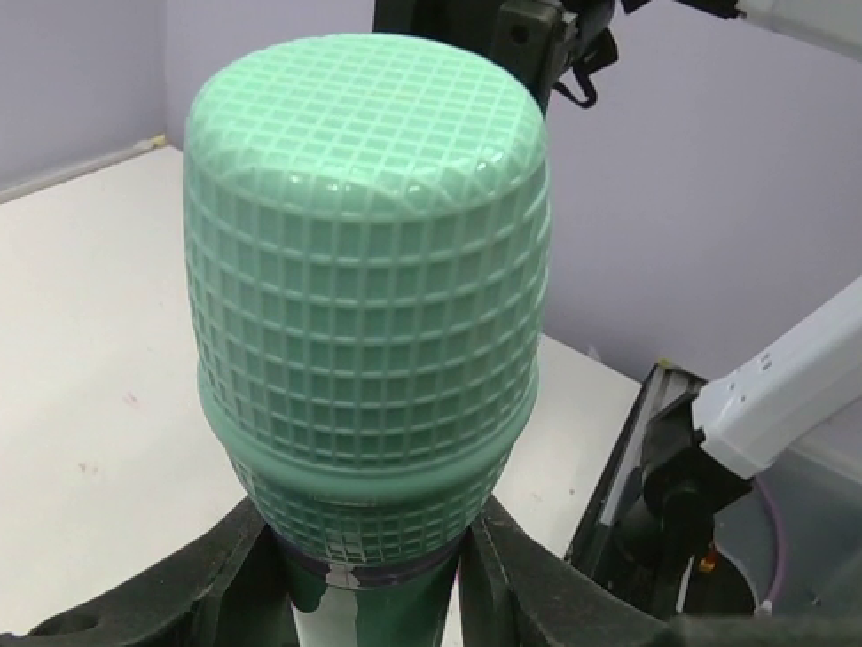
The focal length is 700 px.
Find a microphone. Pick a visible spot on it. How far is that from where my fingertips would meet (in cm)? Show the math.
Where the fingertips would meet: pixel (377, 496), depth ~ 14.9 cm
Microphone: pixel (364, 179), depth ~ 5.9 cm
Ahead = object depth - fingertip depth = 5.9 - 14.9 = -9.0 cm
Right of the fingertips ~ 0.3 cm
Down from the fingertips ~ -3.8 cm
Total distance = sqrt(ahead**2 + right**2 + down**2) = sqrt((-9.0)**2 + 0.3**2 + (-3.8)**2) = 9.8 cm
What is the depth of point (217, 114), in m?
0.066
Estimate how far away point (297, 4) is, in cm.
80.5
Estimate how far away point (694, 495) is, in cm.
50.7
